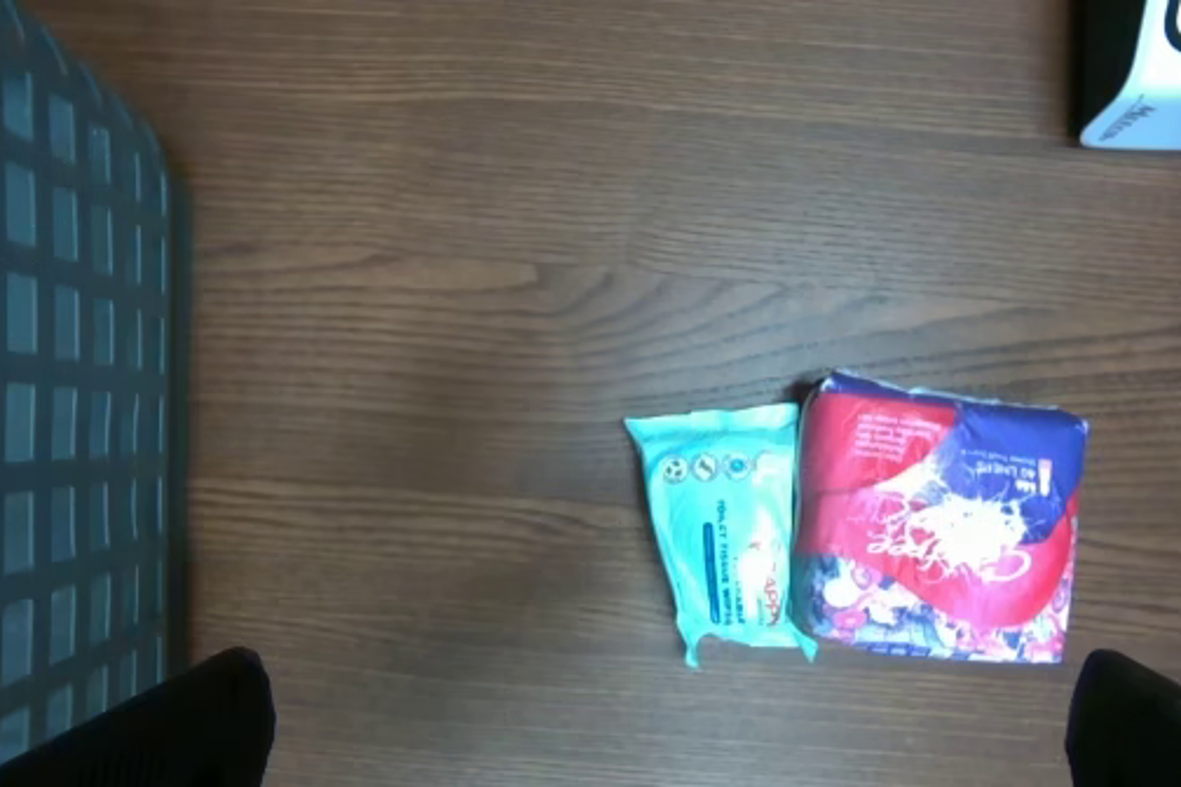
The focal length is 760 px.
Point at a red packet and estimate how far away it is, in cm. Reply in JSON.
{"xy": [943, 528], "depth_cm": 34.5}
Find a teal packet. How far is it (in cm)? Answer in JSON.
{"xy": [722, 528], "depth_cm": 36.9}
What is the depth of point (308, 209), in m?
0.396
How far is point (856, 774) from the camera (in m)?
0.405
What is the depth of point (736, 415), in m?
0.397
